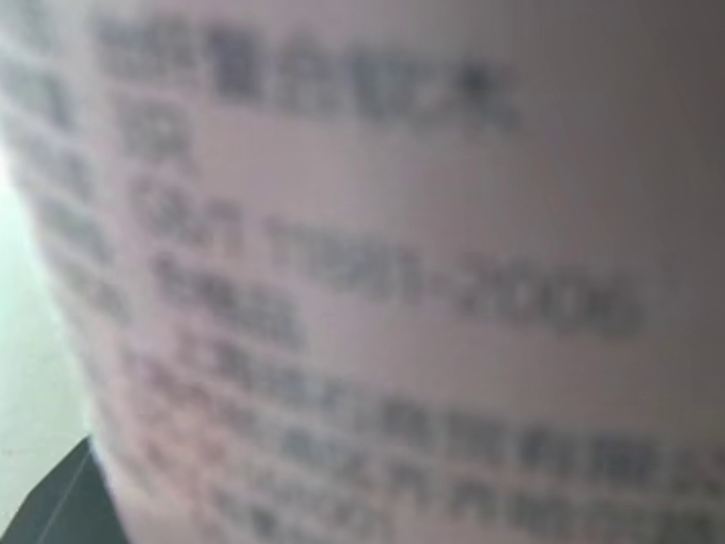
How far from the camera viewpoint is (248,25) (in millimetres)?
44

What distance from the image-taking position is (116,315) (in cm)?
5.9

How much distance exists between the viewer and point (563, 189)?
0.040 meters

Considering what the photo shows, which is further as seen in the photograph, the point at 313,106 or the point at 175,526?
the point at 175,526

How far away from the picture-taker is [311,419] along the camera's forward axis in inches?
2.09

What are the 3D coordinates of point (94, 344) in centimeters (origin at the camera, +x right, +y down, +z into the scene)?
(-2.0, 0.5, 6.3)

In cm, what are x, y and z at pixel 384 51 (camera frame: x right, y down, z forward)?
(0.1, -1.1, 4.1)

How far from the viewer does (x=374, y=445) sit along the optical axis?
2.03 inches

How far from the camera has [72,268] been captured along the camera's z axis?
0.201 feet

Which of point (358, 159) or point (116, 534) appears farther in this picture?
point (116, 534)

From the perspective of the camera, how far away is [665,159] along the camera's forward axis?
0.123 feet

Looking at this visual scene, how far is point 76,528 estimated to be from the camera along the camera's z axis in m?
0.070

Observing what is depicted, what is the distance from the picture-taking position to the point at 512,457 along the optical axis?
4.8 centimetres

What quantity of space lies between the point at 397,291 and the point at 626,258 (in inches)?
0.52

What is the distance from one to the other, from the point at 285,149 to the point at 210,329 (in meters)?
0.015

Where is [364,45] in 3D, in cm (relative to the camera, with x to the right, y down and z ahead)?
(0.0, -1.2, 4.1)

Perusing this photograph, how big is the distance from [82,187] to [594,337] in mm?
35

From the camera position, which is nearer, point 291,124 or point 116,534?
point 291,124
